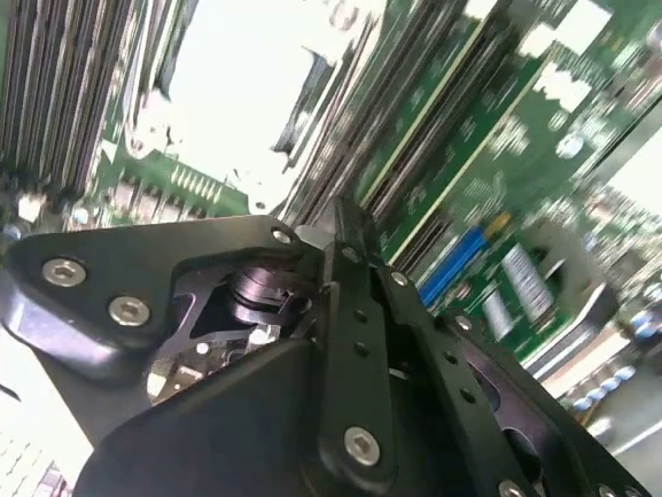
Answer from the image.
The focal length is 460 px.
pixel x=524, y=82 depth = 13.4 centimetres.
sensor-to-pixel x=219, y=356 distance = 24.1 centimetres.
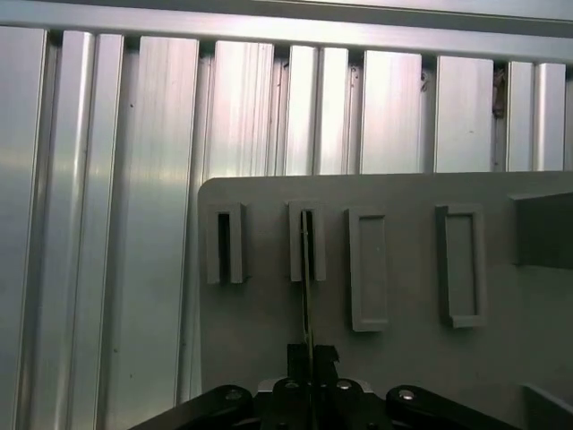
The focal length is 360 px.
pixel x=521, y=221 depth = 17.7 centimetres.
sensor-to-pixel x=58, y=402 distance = 17.8 centimetres.
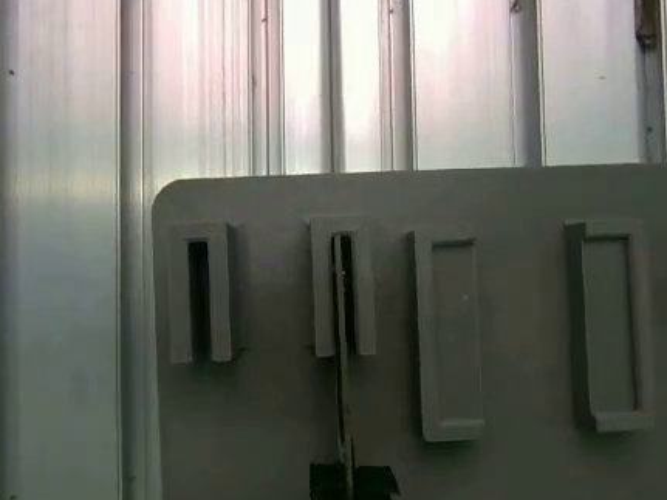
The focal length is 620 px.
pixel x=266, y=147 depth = 18.5 centimetres.
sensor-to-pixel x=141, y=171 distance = 18.3 centimetres.
